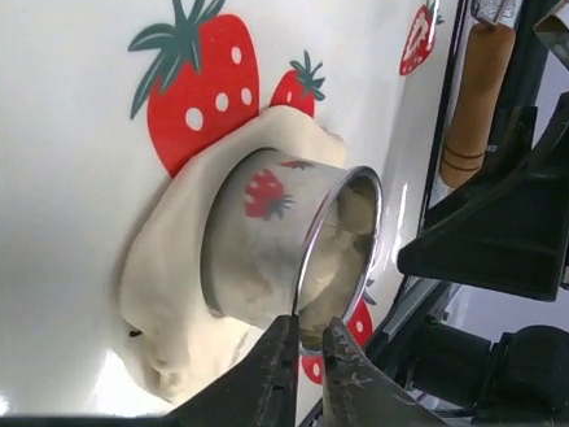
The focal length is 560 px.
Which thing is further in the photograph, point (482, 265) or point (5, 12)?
point (482, 265)

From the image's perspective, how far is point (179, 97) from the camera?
0.463 feet

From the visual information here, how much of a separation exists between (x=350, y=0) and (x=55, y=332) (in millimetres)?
152

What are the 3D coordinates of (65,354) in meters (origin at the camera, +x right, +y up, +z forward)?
(-0.050, -0.033, 0.128)

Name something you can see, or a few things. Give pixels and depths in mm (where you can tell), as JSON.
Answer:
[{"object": "dough", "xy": [158, 286], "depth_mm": 145}, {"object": "small metal ring cutter", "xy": [261, 245]}, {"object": "tan wooden roller", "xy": [476, 83], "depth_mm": 372}]

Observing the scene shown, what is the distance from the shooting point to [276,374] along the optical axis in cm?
10.0

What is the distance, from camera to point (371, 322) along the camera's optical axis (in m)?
0.35

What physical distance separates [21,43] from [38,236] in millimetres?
37

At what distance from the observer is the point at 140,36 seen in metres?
0.12

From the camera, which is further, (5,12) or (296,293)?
(296,293)

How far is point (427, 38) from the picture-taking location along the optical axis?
29.4 cm

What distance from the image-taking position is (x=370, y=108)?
0.826 ft

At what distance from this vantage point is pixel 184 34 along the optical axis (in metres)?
0.14

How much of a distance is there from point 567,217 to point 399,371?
0.24m

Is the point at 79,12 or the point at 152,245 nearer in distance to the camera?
the point at 79,12

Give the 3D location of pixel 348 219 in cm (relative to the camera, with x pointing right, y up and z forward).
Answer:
(2.1, -0.2, 18.4)

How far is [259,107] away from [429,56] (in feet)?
0.54

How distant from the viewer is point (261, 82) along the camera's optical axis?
17.1cm
